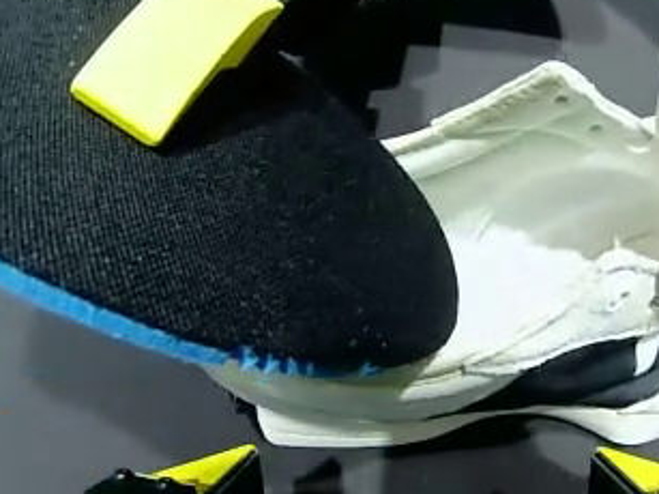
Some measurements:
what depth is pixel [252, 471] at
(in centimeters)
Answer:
It's roughly 10 centimeters from the lens.
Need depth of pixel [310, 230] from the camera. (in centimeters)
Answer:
9 centimeters, roughly.
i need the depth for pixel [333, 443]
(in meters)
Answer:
0.18 meters from the camera.
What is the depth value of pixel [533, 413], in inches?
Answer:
The camera is 7 inches from pixel [533, 413].
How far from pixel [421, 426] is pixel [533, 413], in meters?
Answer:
That's roughly 0.05 meters.
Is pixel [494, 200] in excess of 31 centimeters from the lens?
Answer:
No
